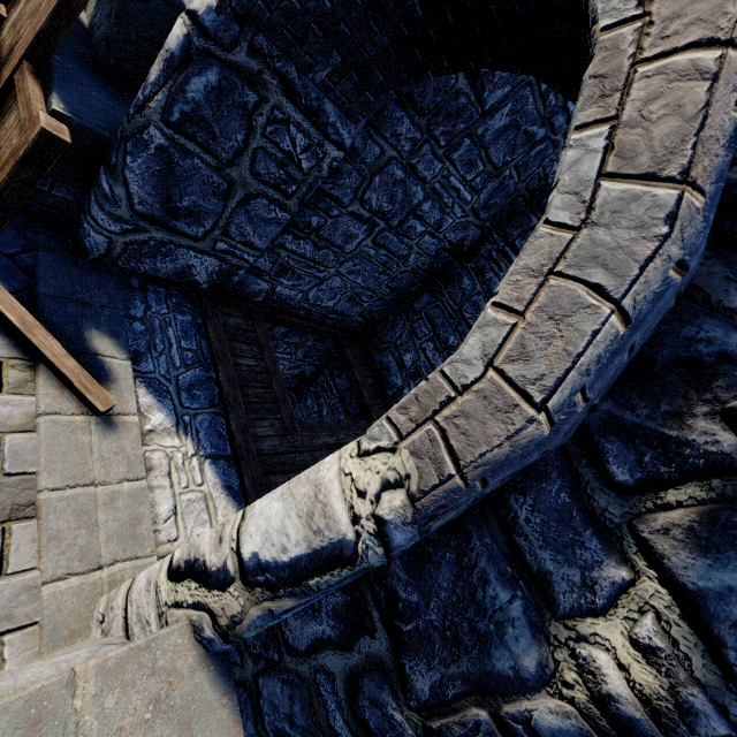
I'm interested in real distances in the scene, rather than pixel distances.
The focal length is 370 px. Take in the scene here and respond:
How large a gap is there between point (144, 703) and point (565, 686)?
147 cm

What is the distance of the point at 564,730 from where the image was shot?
105 centimetres

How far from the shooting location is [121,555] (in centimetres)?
239

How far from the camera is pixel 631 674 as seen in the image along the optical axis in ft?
3.09

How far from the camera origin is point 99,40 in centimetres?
325

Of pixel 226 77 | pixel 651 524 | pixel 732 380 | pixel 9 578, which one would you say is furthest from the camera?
pixel 226 77

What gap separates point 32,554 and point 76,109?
315 cm

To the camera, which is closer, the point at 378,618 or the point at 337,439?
the point at 378,618

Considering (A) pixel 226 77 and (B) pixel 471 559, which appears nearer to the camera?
(B) pixel 471 559

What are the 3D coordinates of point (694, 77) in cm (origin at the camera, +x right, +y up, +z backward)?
(70, 62, -79)

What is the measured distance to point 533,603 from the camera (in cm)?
109

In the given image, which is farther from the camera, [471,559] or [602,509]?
[471,559]

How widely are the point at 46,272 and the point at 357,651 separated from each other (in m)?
3.60

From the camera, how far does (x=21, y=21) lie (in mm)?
2961

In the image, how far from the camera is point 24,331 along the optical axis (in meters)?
2.59

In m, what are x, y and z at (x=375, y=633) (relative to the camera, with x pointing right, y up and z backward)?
(0.03, -1.01, -1.40)

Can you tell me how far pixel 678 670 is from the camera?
2.92 feet

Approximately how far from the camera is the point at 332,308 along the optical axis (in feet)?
18.8

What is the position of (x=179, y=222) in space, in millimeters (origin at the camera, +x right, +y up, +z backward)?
(-1749, 1345, -3402)

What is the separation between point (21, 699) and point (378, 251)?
4.80 meters

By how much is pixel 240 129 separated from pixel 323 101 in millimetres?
699

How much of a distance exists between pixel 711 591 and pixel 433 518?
26.0 inches

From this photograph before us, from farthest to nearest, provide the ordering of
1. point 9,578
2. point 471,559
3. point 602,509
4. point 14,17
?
point 14,17 → point 9,578 → point 471,559 → point 602,509
